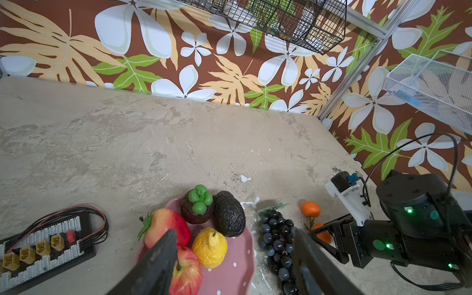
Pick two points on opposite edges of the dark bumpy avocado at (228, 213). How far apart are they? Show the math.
Actual size ≈ 5.7 cm
Edge pixels: (213, 213), (244, 213)
Size in the image = 244 − 213 = 31 px
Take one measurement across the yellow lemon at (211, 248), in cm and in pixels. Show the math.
Actual size ≈ 5.2 cm
Edge pixels: (195, 240), (224, 256)
Size in the image = √((224 − 195)² + (256 − 240)²) = 33 px
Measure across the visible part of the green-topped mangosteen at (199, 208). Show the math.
Actual size ≈ 5.8 cm
Edge pixels: (187, 193), (208, 219)
Size in the image = √((208 − 187)² + (219 − 193)²) = 33 px
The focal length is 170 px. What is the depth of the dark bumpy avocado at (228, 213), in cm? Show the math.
Distance from the camera = focal length × actual size / size in the image = 170 × 5.7 / 31 = 31.3 cm
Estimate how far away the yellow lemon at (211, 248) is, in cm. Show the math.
Distance from the camera = focal length × actual size / size in the image = 170 × 5.2 / 33 = 26.8 cm
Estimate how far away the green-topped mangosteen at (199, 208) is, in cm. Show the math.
Distance from the camera = focal length × actual size / size in the image = 170 × 5.8 / 33 = 29.9 cm
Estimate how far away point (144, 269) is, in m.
0.066
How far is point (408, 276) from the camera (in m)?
0.406
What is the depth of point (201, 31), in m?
0.500
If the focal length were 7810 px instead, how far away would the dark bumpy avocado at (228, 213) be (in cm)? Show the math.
Distance from the camera = focal length × actual size / size in the image = 7810 × 5.7 / 31 = 1436.0 cm
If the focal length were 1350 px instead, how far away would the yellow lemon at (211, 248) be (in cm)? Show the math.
Distance from the camera = focal length × actual size / size in the image = 1350 × 5.2 / 33 = 212.7 cm
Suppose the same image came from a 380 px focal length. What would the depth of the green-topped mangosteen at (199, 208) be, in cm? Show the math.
Distance from the camera = focal length × actual size / size in the image = 380 × 5.8 / 33 = 66.8 cm
